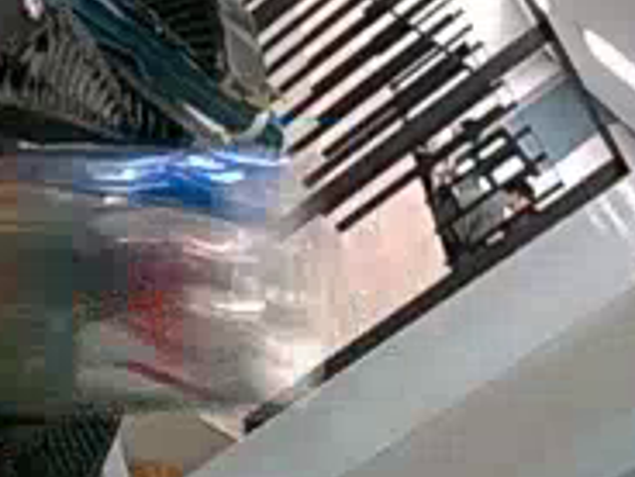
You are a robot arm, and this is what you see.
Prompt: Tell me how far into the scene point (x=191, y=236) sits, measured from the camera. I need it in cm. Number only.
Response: 13.9

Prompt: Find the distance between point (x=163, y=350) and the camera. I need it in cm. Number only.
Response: 14.1

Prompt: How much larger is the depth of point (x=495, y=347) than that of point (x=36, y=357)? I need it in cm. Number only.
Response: 7.7

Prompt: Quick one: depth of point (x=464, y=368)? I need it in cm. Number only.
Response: 21.9

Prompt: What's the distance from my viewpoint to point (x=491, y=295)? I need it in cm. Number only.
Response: 22.4

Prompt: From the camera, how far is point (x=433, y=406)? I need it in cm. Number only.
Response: 21.9

